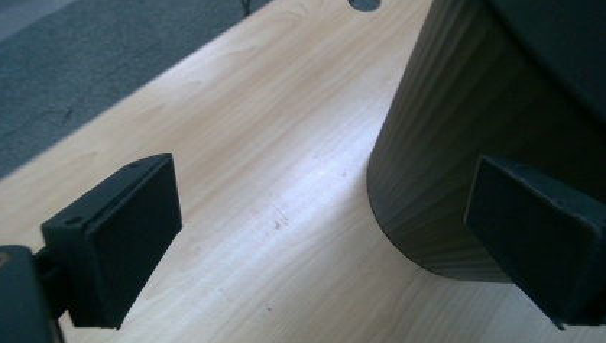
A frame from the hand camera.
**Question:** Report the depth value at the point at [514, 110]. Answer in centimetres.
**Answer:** About 11.2 cm.

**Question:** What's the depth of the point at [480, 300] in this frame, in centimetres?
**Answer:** About 30.3 cm.

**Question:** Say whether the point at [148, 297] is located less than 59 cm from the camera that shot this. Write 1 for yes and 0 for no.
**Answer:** 1

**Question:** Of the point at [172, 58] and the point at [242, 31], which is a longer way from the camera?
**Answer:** The point at [172, 58].

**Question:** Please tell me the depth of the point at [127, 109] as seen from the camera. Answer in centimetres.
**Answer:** About 37.2 cm.

